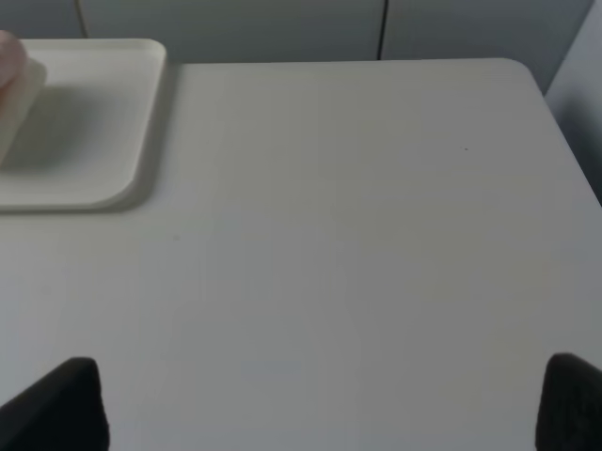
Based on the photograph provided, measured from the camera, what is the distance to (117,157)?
0.547m

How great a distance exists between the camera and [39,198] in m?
0.504

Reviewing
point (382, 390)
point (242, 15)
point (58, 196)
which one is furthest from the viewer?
point (242, 15)

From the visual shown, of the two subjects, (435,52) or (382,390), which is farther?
(435,52)

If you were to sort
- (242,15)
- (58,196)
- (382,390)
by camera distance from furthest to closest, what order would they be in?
(242,15) > (58,196) > (382,390)

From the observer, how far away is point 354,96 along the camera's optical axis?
60.2 cm

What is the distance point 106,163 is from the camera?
54.1 cm

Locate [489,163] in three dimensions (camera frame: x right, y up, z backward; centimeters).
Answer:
(17.6, 6.1, -54.3)

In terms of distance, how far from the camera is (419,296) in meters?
0.442

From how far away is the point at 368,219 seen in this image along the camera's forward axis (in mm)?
492

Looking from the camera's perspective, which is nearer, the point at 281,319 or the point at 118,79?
the point at 281,319

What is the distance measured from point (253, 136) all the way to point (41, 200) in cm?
19.8

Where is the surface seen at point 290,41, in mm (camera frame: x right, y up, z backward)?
(-16, 233, -721)

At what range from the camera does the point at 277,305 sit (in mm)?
431

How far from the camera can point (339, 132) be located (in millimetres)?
565

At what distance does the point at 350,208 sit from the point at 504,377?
18.5cm

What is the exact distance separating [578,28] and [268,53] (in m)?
0.381

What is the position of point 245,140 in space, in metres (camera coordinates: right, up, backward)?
(-0.055, 0.085, -0.555)

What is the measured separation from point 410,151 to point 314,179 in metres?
0.101

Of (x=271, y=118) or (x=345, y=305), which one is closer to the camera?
(x=345, y=305)

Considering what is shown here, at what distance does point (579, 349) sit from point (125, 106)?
18.66 inches

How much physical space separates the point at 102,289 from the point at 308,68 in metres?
0.336

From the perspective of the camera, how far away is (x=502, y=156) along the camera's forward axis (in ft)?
1.802
